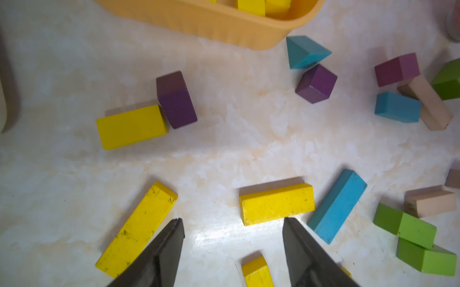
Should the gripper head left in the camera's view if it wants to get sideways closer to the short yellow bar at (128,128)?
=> yes
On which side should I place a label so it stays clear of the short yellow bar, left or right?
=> right
